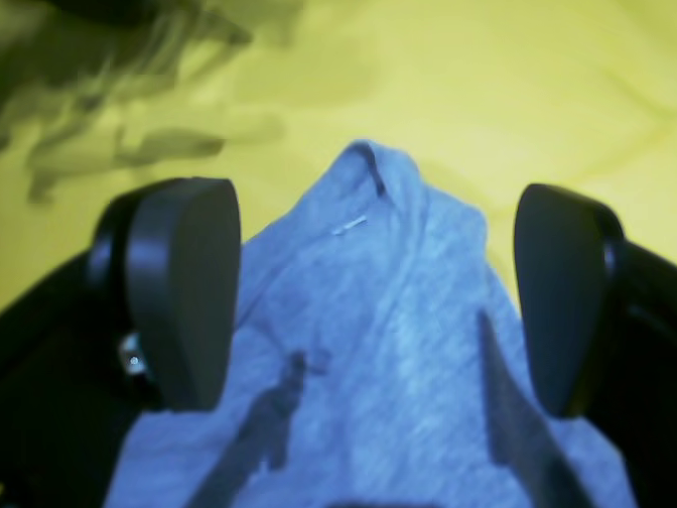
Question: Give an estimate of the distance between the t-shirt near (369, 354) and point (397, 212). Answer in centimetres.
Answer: 7.1 cm

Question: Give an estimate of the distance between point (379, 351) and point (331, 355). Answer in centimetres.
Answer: 2.2 cm

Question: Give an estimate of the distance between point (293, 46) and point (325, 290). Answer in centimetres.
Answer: 15.8 cm

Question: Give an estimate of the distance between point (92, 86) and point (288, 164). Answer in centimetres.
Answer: 14.1 cm

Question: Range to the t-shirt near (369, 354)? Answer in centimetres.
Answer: 24.7 cm

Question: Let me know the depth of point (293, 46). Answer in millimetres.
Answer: 330 mm

